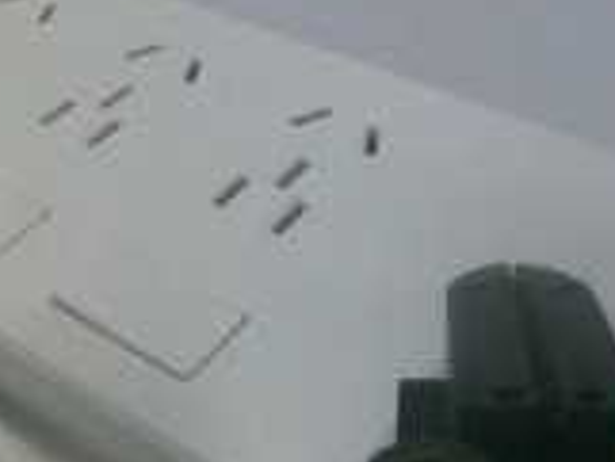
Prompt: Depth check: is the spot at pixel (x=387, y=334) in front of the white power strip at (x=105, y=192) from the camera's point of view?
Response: Yes.

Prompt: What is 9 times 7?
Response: 9 times 7 is 63.

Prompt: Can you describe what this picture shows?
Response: A slightly blurry close view shows a white power strip with slotted sockets and rectangular switches, with a dark gripper at the lower right.

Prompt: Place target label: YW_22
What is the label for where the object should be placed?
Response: The place target label is YW_22.

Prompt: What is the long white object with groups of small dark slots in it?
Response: It is a power strip with several sockets.

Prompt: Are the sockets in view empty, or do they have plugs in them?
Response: The sockets in view are empty.

